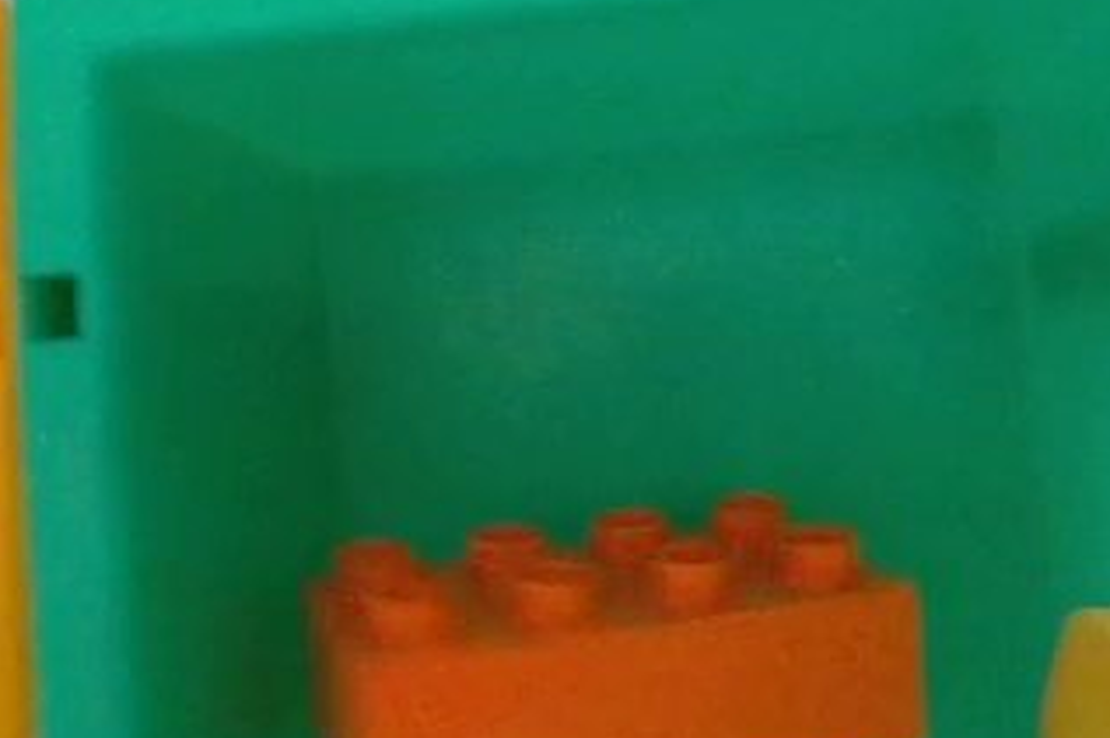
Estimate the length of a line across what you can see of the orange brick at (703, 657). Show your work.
Real span: about 6.6 cm
Opposite edges: (322, 705), (920, 630)
Apparent span = sqrt((920 - 322)^2 + (705 - 630)^2) = 603 px
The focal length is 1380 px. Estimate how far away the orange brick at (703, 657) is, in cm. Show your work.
Distance = focal length * real span / apparent span = 1380 * 6.6 / 603 = 15.1 cm
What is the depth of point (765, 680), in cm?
14.6
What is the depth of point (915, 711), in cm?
15.0
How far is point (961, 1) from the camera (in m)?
0.132
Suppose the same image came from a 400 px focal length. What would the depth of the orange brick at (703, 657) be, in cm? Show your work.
Distance = focal length * real span / apparent span = 400 * 6.6 / 603 = 4.4 cm
